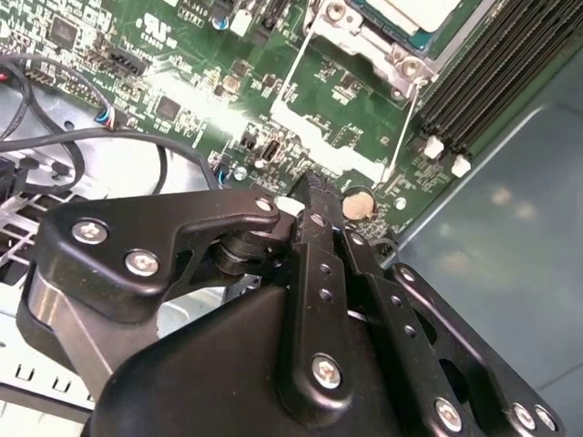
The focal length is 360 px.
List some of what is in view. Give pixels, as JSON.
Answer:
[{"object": "cpu", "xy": [410, 12]}]

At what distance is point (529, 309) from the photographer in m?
0.155

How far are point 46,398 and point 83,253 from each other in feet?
0.628

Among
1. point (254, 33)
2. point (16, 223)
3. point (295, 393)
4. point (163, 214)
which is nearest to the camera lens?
point (295, 393)

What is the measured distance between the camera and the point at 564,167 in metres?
0.159

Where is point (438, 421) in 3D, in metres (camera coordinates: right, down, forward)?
(0.026, 0.036, 0.062)

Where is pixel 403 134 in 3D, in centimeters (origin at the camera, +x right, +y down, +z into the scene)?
(6.3, -4.6, 20.2)

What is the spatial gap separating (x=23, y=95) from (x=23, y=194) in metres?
0.056

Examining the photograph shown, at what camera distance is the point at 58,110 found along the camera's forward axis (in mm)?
207

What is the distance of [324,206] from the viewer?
0.461 ft

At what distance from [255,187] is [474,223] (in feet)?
0.407

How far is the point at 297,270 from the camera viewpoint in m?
0.088

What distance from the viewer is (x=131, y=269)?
0.067 meters

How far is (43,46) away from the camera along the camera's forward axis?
179mm

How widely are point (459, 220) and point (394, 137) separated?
0.193ft

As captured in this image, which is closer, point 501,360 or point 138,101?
point 501,360

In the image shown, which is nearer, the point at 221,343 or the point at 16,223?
the point at 221,343

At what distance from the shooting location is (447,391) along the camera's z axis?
7.1 cm
